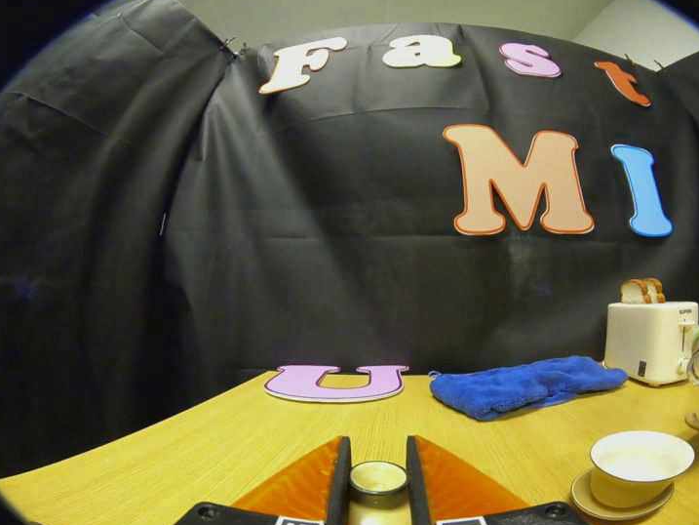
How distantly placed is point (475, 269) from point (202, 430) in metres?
0.673

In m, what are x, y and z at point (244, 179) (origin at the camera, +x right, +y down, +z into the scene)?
(-0.319, -0.290, 0.878)

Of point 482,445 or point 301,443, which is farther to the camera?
point 301,443

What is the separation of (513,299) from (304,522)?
0.743m

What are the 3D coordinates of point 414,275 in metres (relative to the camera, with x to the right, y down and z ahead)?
(0.160, 0.035, 0.752)

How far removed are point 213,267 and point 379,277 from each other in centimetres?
45.5

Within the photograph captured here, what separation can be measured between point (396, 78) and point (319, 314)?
0.827m

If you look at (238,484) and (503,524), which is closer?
(503,524)

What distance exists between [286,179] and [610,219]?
908 millimetres

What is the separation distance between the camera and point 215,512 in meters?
0.058

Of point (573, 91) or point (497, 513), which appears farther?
point (573, 91)

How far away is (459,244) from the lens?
28.25 inches

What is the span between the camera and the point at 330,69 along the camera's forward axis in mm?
876

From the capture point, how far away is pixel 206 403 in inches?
17.16

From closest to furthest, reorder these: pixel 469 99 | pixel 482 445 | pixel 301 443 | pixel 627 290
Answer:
pixel 482 445
pixel 301 443
pixel 627 290
pixel 469 99

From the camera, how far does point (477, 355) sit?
70.0 centimetres

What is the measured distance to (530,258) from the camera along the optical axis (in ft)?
2.170

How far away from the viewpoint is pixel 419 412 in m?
0.424

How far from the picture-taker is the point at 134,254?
678mm

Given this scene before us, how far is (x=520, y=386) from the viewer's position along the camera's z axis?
14.97 inches

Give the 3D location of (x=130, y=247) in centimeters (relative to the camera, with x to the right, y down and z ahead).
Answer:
(-57.4, -6.5, 67.0)

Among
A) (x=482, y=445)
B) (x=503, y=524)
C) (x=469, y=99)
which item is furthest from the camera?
(x=469, y=99)

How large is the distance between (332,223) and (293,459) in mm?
652
